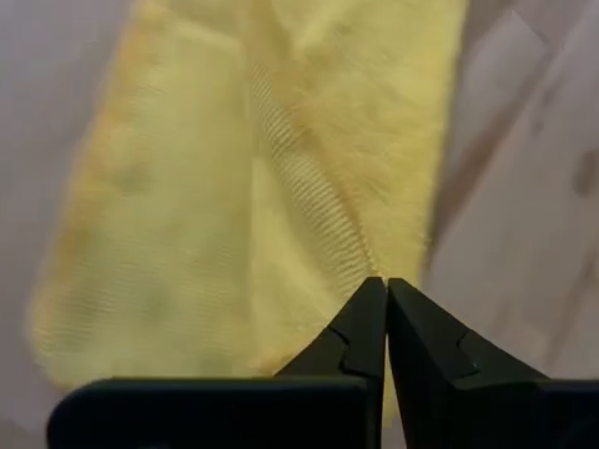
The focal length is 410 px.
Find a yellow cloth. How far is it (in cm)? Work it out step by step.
Pixel: (250, 198)
Edges: (71, 193), (432, 193)
Size in pixels = 432 − 71 = 361 px
True size ≈ 16.6 cm
Distance = focal length × true size / size in pixels = 410 × 16.6 / 361 = 18.9 cm
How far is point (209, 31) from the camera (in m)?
0.189
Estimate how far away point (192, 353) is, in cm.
16.3
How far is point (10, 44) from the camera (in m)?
0.160
